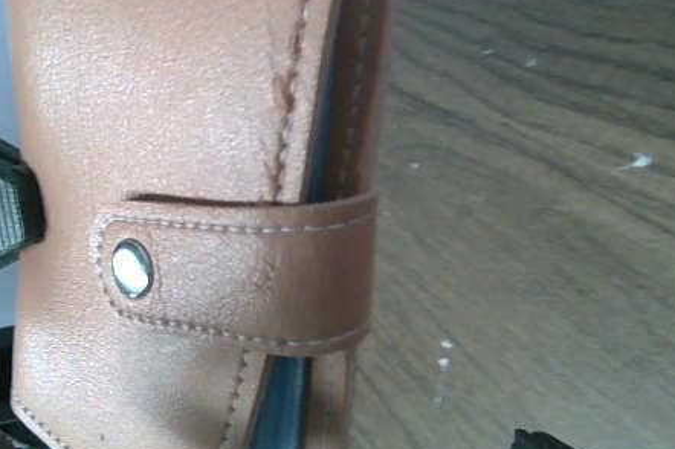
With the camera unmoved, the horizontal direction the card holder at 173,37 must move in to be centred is right.
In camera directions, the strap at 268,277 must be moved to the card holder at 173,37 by 1.3 centimeters to the left, 3.4 centimeters up and 0.3 centimeters forward.
